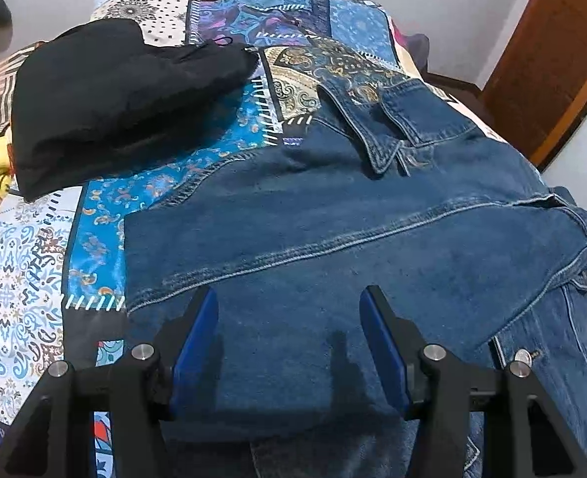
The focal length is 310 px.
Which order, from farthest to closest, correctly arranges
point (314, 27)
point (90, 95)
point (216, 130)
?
point (314, 27)
point (216, 130)
point (90, 95)

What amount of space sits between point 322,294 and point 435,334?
7.2 cm

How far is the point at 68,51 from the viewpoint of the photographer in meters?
0.250

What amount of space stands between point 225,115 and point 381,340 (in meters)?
0.305

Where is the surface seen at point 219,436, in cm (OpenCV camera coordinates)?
(-3.7, 10.1, 12.8)

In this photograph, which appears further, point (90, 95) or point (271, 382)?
point (90, 95)

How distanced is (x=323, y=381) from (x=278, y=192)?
0.148 metres

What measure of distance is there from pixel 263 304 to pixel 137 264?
4.49 inches

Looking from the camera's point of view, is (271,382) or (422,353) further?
(271,382)

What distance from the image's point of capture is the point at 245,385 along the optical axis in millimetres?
143

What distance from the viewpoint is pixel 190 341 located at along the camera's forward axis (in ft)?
0.276

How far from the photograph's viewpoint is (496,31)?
1379 mm

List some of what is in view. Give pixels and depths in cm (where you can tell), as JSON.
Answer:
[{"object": "wooden door", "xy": [577, 20]}, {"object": "blue denim jacket", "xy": [338, 219], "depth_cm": 21.4}, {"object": "patchwork bedspread", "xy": [31, 268], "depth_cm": 20.0}, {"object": "folded black garment", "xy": [115, 104], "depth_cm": 22.7}]

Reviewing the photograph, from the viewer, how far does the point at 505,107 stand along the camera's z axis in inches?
61.69

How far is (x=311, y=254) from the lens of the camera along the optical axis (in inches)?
7.64

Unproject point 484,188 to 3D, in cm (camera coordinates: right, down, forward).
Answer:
(17.1, -4.2, 23.2)

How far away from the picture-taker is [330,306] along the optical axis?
172mm

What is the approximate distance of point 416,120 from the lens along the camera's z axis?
273 millimetres
